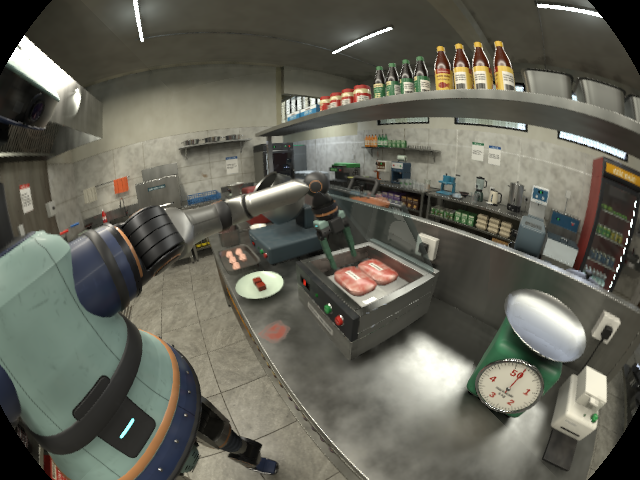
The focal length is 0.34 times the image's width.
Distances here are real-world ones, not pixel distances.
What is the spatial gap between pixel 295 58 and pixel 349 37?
1.14 metres

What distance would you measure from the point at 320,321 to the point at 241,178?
3.49m

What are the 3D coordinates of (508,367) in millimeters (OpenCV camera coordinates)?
(399, 270, 277)

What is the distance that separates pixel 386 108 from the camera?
0.70m

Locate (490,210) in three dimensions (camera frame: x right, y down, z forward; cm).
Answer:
(225.8, -39.1, 223.7)

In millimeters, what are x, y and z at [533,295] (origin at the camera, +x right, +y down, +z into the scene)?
(544, 141, 348)

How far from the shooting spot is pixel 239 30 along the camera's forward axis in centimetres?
169.1

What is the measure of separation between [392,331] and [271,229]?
2.945 feet

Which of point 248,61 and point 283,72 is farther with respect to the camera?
point 283,72

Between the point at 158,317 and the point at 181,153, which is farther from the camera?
the point at 181,153

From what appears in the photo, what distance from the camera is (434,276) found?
2.014 ft

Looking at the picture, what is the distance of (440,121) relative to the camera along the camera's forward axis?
9.831 feet

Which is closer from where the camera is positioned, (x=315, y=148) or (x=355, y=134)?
(x=355, y=134)

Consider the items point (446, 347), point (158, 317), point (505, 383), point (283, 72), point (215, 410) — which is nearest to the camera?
point (505, 383)

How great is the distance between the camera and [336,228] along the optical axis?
550 millimetres

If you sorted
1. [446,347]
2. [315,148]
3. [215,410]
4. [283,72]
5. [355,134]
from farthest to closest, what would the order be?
[315,148] → [355,134] → [283,72] → [446,347] → [215,410]

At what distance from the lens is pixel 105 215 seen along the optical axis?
2181mm

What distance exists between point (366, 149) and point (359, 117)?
4059mm

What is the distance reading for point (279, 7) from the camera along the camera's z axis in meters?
1.34

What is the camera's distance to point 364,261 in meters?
0.79

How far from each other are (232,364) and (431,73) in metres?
4.96

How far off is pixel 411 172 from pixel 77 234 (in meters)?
5.96

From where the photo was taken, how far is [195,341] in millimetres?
1527
